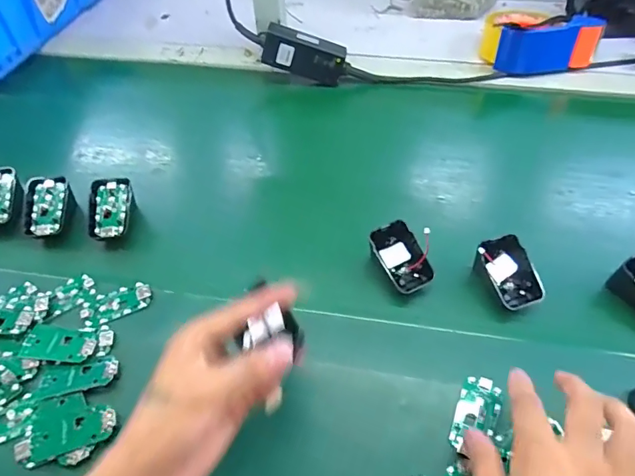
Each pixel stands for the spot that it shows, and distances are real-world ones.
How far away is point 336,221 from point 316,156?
0.117 meters

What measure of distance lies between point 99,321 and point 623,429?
0.422m

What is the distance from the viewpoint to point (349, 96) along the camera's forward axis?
2.296ft

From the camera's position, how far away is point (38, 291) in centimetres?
43.6

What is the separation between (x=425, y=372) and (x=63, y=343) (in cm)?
32.2

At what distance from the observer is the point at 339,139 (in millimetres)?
729

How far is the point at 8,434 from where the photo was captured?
0.361 meters

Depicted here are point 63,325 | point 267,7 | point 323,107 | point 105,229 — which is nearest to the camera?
point 63,325

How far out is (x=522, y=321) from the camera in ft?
1.417

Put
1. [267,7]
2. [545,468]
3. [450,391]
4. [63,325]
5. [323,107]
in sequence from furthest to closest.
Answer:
[323,107]
[267,7]
[63,325]
[450,391]
[545,468]

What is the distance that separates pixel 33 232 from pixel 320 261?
438mm

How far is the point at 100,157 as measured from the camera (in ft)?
1.873

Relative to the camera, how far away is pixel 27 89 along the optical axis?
28.64 inches

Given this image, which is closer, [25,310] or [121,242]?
[25,310]

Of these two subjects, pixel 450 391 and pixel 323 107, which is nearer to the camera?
pixel 450 391

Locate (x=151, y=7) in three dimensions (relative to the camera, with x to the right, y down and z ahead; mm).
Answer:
(-325, -451, 868)

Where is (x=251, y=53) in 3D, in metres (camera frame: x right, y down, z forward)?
(-0.105, -0.295, 0.713)

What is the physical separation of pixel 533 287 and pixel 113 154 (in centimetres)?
52.3

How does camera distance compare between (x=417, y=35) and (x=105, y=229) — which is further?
(x=417, y=35)

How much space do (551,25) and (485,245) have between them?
0.410 metres

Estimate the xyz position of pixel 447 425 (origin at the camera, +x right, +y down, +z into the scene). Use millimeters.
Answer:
(104, 150, 357)

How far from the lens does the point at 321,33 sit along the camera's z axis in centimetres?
75.9

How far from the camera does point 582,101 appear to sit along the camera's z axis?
689 mm
